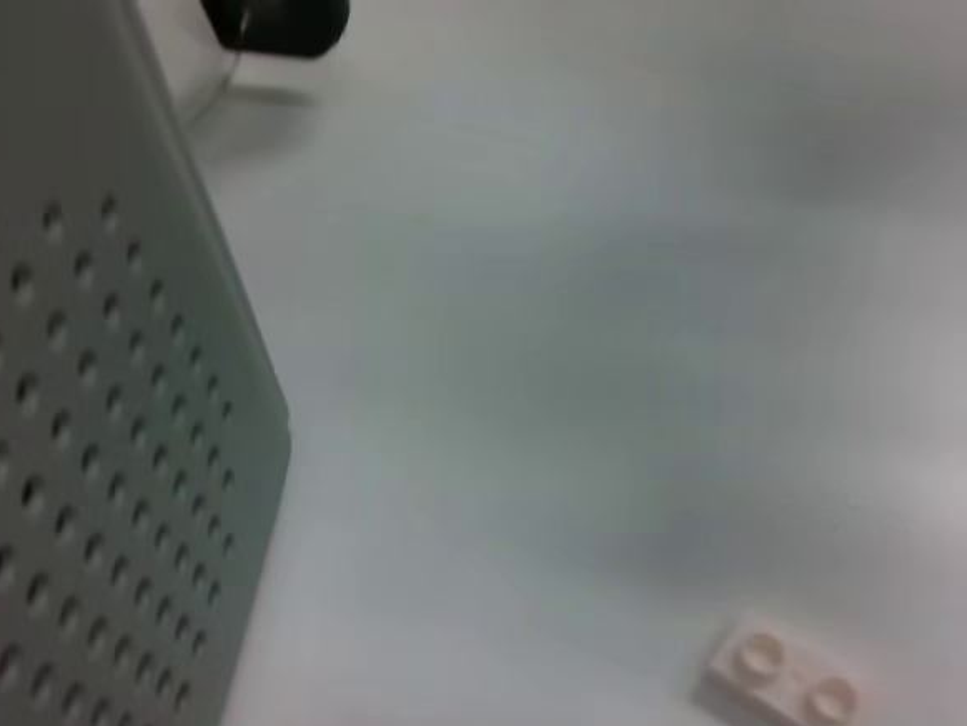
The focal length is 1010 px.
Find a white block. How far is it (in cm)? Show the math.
Pixel: (779, 675)
Edges: (772, 720), (816, 653)
Span in pixels = √((816 - 772)² + (720 - 653)²) = 80 px
Real span ≈ 1.7 cm
Distance = focal length × real span / span in pixels = 1010 × 1.7 / 80 = 21.5 cm
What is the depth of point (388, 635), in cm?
23.4
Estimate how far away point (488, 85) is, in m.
0.318
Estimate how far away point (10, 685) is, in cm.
13.7
